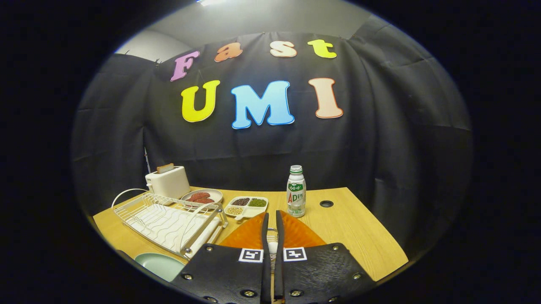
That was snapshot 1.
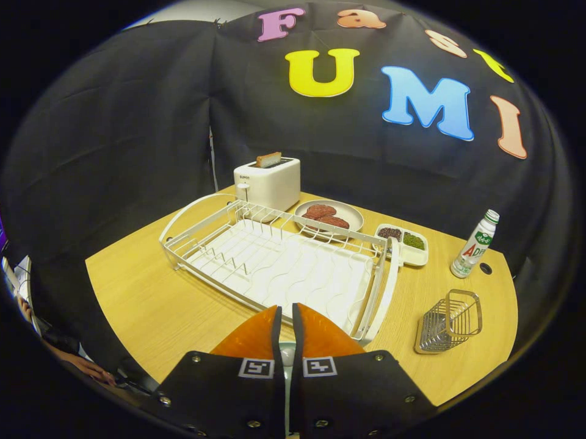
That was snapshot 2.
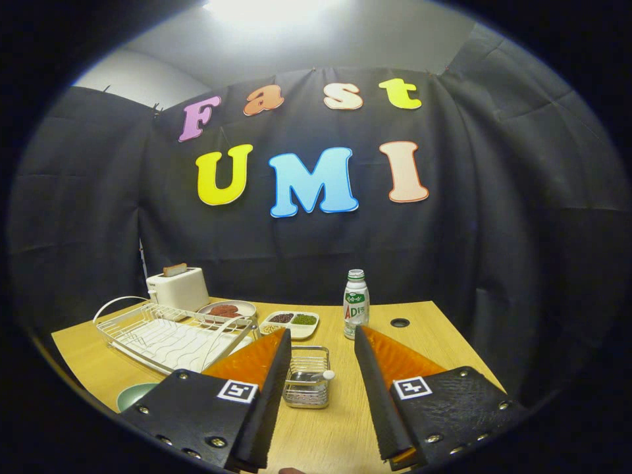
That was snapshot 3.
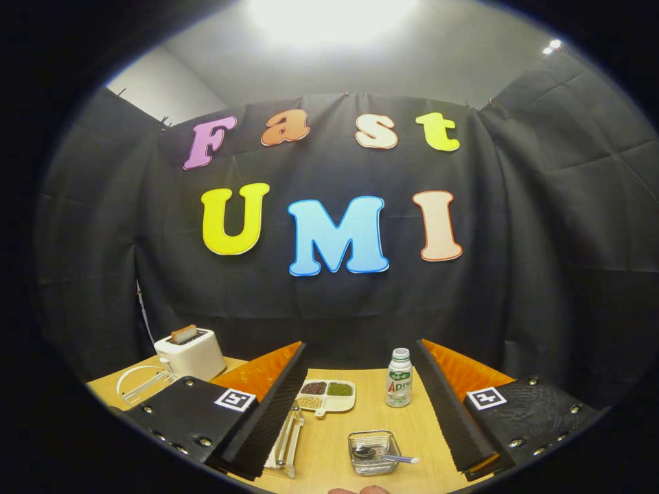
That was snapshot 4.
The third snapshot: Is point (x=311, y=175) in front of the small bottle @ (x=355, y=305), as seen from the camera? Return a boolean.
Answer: false
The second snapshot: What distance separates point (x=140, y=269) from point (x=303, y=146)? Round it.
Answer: 75 cm
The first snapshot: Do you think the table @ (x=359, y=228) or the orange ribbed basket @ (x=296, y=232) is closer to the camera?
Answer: the orange ribbed basket
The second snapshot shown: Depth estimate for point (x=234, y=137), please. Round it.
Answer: 89 cm
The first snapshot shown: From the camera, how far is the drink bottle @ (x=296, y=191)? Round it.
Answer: 39 cm
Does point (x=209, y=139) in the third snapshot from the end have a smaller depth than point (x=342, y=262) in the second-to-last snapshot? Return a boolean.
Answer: false
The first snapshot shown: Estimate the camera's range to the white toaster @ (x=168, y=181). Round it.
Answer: 47 cm
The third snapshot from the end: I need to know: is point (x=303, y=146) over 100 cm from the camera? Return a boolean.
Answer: false
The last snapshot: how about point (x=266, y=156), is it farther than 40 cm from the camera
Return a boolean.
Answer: true
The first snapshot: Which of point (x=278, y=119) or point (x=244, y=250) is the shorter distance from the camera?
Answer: point (x=244, y=250)
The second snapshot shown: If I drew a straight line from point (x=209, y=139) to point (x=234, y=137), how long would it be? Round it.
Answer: 18 cm
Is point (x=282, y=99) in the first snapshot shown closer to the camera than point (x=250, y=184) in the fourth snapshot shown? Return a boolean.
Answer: true
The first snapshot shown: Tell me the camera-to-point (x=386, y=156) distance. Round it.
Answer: 56 cm
